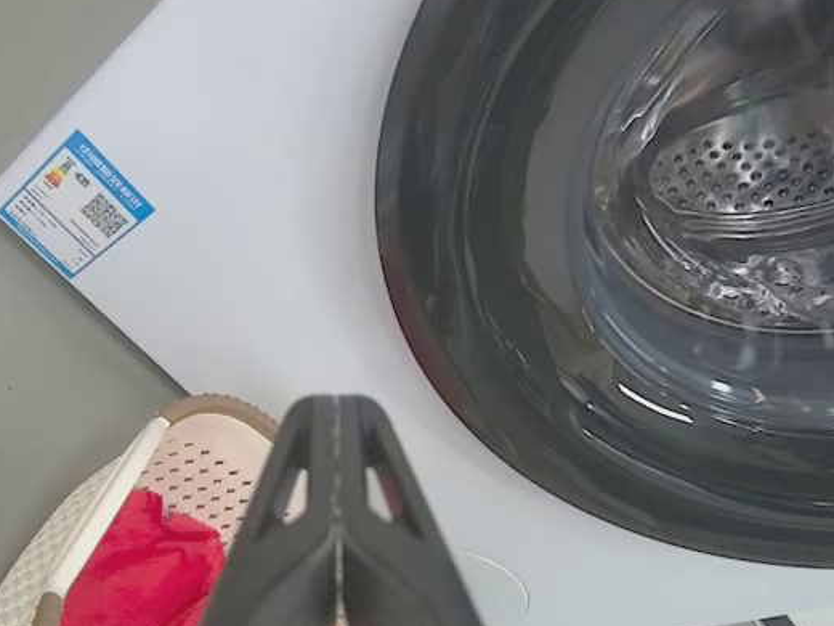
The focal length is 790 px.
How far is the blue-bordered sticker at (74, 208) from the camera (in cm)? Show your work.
Physical span ~ 7.1 cm
Edge pixels: (36, 170), (111, 245)
Apparent span = sqrt((111 - 36)**2 + (245 - 170)**2) = 106 px
Distance from the camera = focal length * physical span / apparent span = 790 * 7.1 / 106 = 52.9 cm
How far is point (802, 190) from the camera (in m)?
0.46
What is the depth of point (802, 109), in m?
0.42
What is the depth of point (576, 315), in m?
0.50
